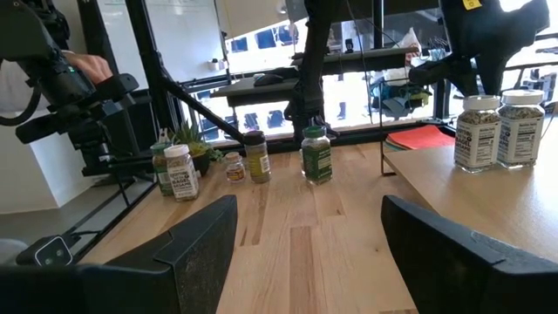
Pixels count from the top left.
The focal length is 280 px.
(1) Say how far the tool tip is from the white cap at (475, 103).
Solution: Looks like 390 millimeters.
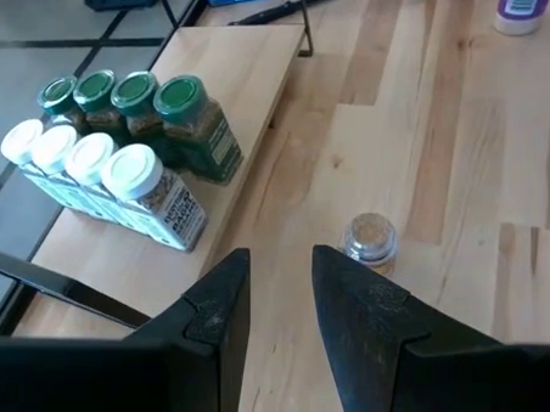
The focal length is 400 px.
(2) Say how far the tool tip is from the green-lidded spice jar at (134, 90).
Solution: Looks like 279 millimeters.
